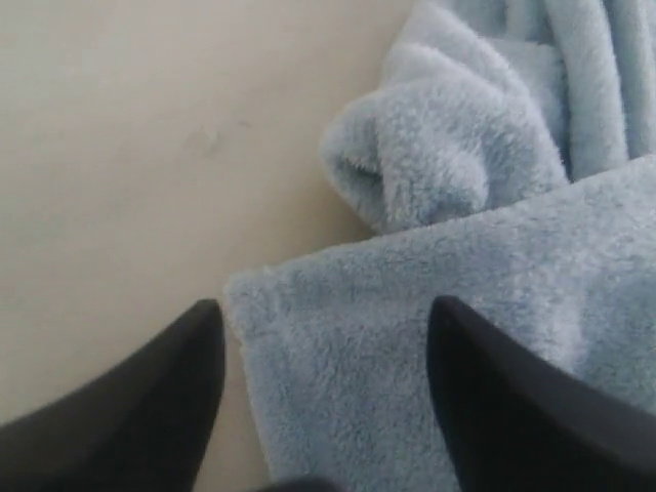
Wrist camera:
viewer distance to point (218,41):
205 mm
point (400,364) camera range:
154 mm
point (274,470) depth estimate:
156 mm
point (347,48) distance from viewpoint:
224 mm
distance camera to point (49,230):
164 mm
